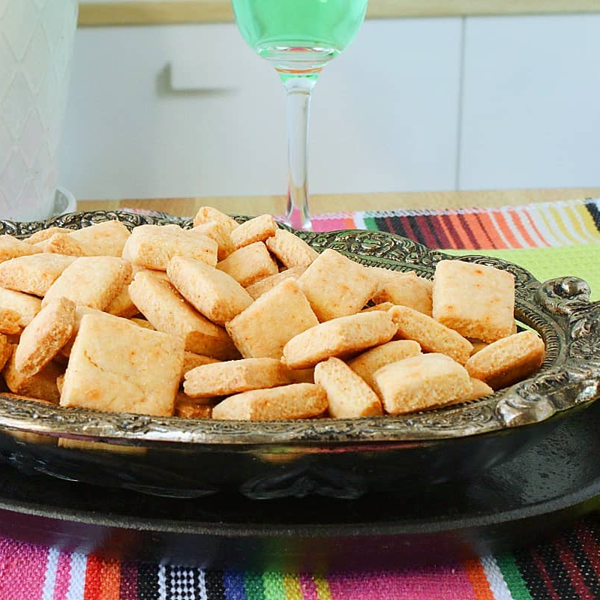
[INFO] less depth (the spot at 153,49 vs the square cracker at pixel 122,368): The square cracker at pixel 122,368.
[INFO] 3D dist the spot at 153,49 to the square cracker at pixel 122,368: 504 millimeters.
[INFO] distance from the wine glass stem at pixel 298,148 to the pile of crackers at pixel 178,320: 269 millimeters.
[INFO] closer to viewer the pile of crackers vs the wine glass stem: The pile of crackers.
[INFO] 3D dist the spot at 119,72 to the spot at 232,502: 529 millimeters.
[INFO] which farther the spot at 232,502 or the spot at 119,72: The spot at 119,72.
